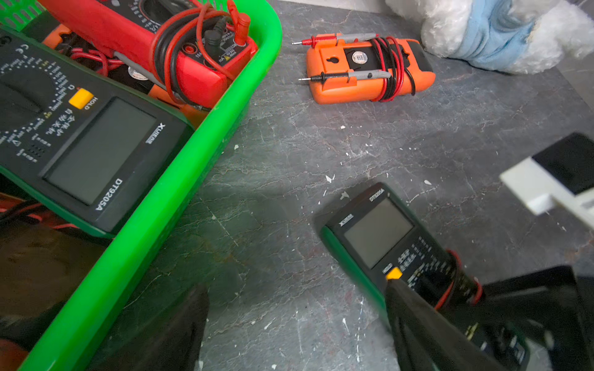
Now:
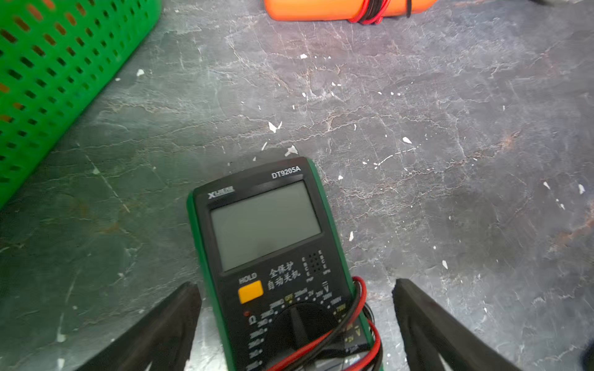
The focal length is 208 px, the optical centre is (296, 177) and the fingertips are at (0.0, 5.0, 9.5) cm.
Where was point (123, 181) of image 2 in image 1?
[232, 223]
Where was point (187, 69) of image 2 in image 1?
[266, 142]
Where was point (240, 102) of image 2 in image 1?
[304, 162]
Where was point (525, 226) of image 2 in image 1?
[536, 246]
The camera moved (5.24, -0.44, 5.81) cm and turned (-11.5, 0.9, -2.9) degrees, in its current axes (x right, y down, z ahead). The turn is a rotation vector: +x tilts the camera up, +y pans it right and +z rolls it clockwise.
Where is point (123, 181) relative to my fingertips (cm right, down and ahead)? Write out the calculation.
Match in image 1: (232, 223)
Lens distortion: small
Without the rotation = (232, 223) rotated by (11.5, -0.9, 2.9) degrees = (229, 177)
Parallax in x = 229 − 123 = 106 px
Pixels from centre = 229 − 296 = -67 px
Depth = (focal length × move right − pixels from centre × move ahead) / parallax = (208 × 5.24 − (-67) × 5.81) / 106 = (1089.92 − (-389.27)) / 106 = 1479.19 / 106 = 14.0 cm
Right of the camera = (x − centre x) × depth / focal length = (123 − 296) × 14.0 / 208 = -11.6 cm
Down from the camera = (y − centre y) × depth / focal length = (181 − 177) × 14.0 / 208 = 0.3 cm
From the fingertips = (right, down, depth) − fingertips = (-11.6, 0.3, 14.0) − (0.0, 5.0, 9.5) = (-11.6, -4.7, 4.5) cm
Between the fingers? no
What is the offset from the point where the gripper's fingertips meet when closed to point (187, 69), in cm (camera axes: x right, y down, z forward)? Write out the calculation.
Match in image 1: (266, 142)
Lens distortion: small
Without the rotation = (266, 142) rotated by (11.5, -0.9, 2.9) degrees = (264, 95)
Parallax in x = 264 − 187 = 77 px
Pixels from centre = 264 − 296 = -32 px
Depth = (focal length × move right − pixels from centre × move ahead) / parallax = (208 × 5.24 − (-32) × 5.81) / 77 = (1089.92 − (-185.92)) / 77 = 1275.84 / 77 = 16.6 cm
Right of the camera ≈ -8.7 cm
Down from the camera ≈ -8.1 cm
From the fingertips = (right, down, depth) − fingertips = (-8.7, -8.1, 16.6) − (0.0, 5.0, 9.5) = (-8.7, -13.1, 7.1) cm
Between the fingers? no
